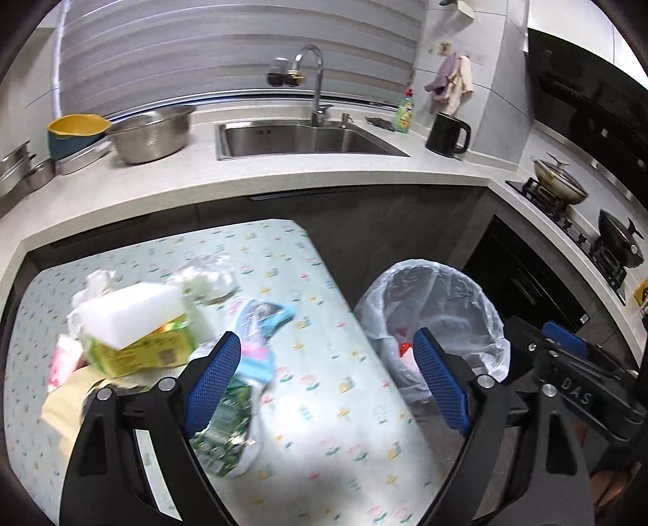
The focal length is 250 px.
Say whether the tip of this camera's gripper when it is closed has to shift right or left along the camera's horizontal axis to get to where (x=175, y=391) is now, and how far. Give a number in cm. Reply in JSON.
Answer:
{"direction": "left", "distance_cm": 5.1}

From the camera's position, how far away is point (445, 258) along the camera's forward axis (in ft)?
3.643

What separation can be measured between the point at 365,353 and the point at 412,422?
0.108 m

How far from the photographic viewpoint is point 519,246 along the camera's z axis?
0.762 metres

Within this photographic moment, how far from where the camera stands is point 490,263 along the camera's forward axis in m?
0.916

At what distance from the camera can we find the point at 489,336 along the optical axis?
0.365m

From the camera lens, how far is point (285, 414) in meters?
0.229

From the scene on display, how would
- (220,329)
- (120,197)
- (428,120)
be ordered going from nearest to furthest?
(220,329) → (120,197) → (428,120)

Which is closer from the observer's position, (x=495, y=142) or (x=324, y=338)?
(x=324, y=338)

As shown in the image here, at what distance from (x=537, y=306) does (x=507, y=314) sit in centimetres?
16.7

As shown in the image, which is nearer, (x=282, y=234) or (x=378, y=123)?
(x=282, y=234)

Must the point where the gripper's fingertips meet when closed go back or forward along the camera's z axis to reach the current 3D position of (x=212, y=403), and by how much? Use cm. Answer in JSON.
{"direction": "back", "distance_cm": 5.1}

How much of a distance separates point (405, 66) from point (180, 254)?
132.5 centimetres

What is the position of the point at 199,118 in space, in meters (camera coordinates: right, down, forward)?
(-0.485, -0.558, 0.758)

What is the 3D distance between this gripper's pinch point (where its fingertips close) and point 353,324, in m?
0.206

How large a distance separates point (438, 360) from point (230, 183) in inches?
18.66

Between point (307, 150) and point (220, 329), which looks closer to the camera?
point (220, 329)

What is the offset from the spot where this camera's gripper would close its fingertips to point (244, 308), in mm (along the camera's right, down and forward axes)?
(-86, 14, 127)

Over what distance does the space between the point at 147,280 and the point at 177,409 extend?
356 mm

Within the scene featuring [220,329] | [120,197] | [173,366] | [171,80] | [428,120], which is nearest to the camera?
[173,366]

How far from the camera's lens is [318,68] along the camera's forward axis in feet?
2.311

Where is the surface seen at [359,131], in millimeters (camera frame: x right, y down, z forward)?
(140, -533, 908)

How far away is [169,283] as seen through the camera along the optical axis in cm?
28.9

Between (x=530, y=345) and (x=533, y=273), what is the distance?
2.963 feet

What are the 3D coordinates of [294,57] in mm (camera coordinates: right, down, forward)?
(-125, -850, 768)

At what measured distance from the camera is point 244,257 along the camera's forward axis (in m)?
0.390

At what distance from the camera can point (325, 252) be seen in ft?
2.383
